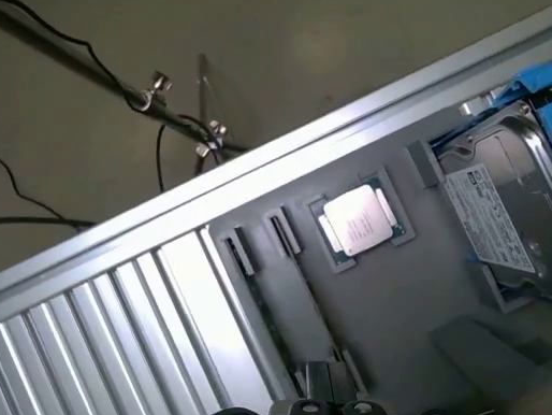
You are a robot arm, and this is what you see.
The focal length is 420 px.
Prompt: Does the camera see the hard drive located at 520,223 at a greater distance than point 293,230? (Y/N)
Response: N.

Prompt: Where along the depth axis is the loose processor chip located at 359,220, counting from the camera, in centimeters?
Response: Around 29.7 centimeters.

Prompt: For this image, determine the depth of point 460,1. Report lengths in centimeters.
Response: Around 114.7 centimeters.

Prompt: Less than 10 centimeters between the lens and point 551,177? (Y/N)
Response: N.

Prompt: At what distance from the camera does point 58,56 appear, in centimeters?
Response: Around 35.7 centimeters.

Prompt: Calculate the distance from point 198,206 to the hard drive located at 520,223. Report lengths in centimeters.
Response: Around 22.7 centimeters.

